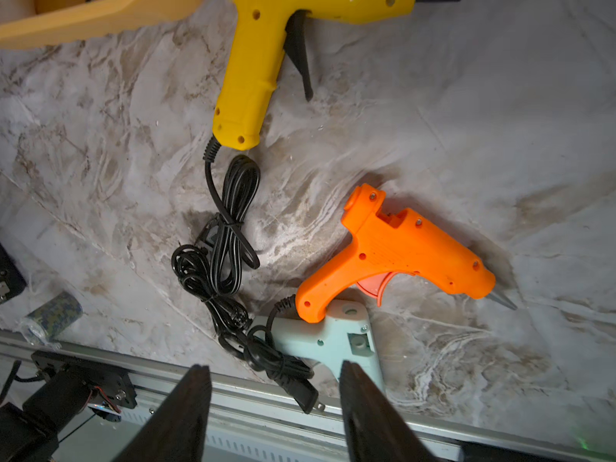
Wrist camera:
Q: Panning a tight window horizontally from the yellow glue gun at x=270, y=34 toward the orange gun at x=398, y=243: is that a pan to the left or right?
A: Right.
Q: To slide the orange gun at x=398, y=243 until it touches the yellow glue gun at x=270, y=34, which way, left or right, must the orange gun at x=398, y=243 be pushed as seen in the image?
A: Left.
